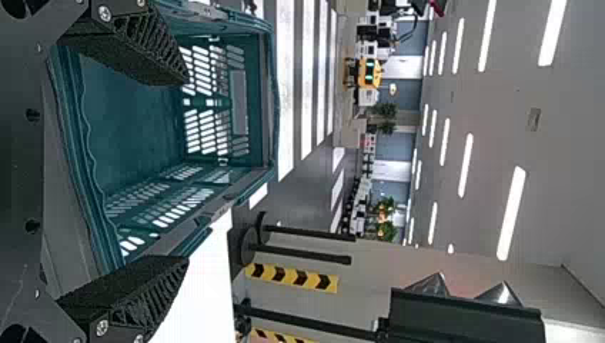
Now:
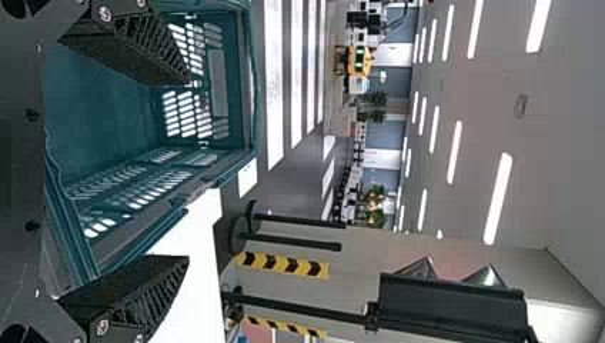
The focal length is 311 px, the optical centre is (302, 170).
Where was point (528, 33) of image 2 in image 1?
[540, 46]
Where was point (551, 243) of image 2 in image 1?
[568, 261]
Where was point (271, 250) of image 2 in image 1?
[280, 262]
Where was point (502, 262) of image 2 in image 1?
[517, 279]
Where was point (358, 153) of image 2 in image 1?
[368, 165]
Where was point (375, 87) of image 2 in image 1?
[385, 99]
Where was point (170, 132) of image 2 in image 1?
[190, 149]
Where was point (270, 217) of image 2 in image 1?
[279, 229]
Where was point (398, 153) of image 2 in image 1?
[408, 165]
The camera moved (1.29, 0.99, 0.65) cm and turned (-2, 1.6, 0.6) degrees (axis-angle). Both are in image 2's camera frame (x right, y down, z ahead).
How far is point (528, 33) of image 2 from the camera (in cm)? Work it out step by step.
Match in image 1: (540, 46)
Lens distortion: small
Corrected for the turn = (540, 46) rotated by (2, -1.6, -0.6) degrees = (529, 34)
Shift in x = 529 - 528 = 1 px, too small to triangulate
Depth: about 347.6 cm
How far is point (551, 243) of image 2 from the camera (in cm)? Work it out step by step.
Match in image 1: (568, 261)
Lens distortion: small
Corrected for the turn = (568, 261) rotated by (2, -1.6, -0.6) degrees = (552, 245)
Shift in y = 245 - 243 = 2 px, too small to triangulate
Depth: about 273.7 cm
